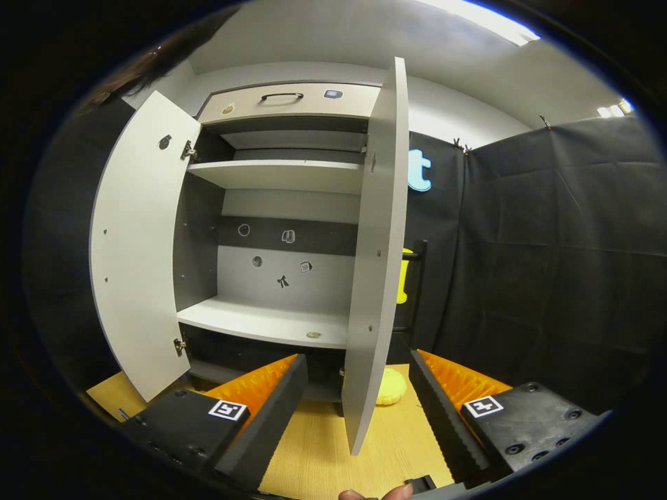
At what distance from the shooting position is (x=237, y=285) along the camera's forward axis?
75.7 centimetres

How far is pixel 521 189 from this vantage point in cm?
72.4

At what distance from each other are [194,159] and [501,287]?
50.16 inches

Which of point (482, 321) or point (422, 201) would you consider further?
point (422, 201)

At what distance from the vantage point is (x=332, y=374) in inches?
22.89

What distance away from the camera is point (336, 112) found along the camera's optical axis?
1.471ft

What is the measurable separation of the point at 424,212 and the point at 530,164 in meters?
0.654

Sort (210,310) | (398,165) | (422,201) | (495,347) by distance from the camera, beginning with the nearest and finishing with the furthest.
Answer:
(398,165), (210,310), (495,347), (422,201)

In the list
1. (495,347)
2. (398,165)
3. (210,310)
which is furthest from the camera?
(495,347)

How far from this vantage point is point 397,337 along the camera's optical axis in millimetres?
1102

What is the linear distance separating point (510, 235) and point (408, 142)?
0.924 m

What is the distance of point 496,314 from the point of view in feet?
2.575

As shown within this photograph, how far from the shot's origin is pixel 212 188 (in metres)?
0.643

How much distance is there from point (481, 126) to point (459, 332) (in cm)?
199.8

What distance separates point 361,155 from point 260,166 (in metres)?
0.404

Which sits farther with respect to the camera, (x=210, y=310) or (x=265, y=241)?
(x=265, y=241)

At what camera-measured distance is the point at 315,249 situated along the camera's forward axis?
764 mm

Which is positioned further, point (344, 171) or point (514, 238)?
point (514, 238)

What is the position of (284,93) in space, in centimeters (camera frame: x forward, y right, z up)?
(43.9, -14.0, 46.4)

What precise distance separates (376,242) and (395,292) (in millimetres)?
81

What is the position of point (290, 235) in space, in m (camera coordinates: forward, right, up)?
(0.760, -0.148, 0.058)

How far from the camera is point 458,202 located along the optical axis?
1.125 meters

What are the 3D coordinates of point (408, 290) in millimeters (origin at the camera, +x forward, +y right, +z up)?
(1092, 389, -240)
